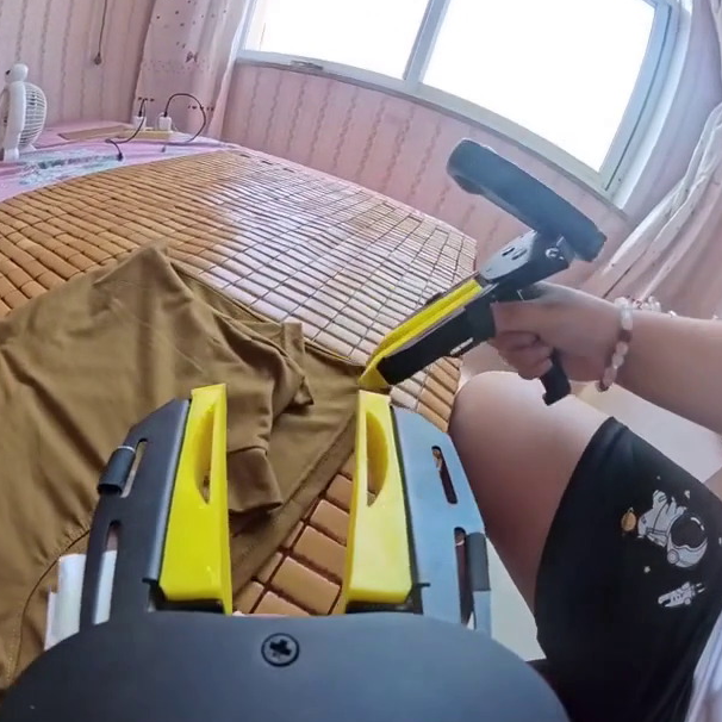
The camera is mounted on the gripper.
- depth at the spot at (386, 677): 1.5in
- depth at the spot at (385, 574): 2.4in
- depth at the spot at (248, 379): 10.7in
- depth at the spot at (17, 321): 8.6in
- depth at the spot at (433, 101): 49.7in
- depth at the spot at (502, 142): 50.3in
